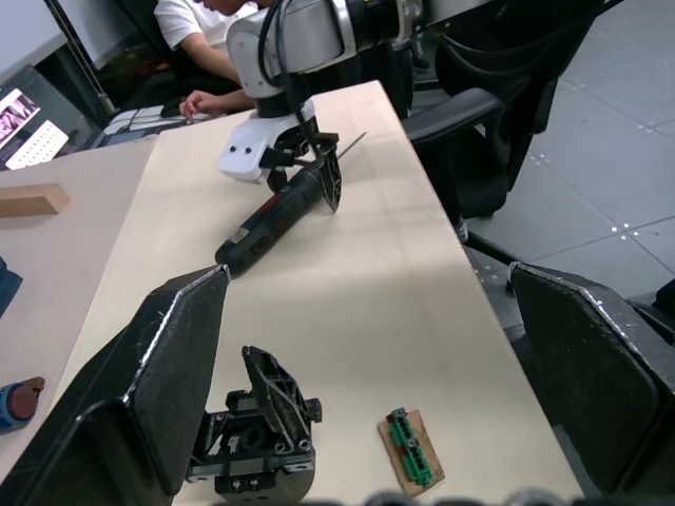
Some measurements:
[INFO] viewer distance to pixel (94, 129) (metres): 1.116
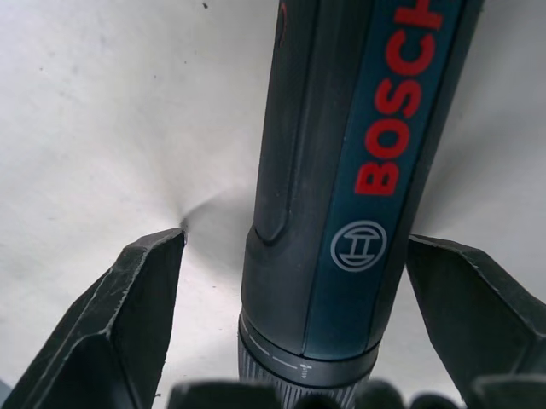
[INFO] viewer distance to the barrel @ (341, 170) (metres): 0.061
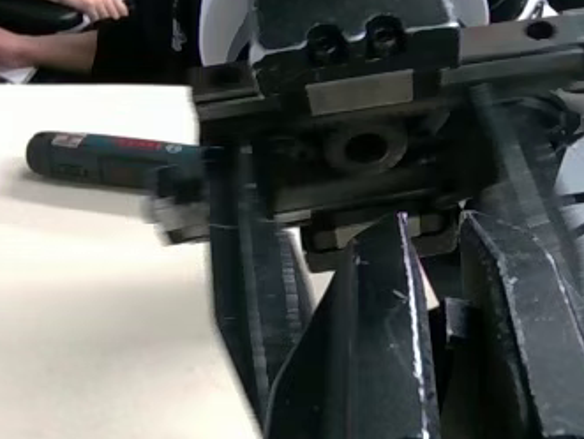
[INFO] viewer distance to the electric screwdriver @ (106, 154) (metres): 0.524
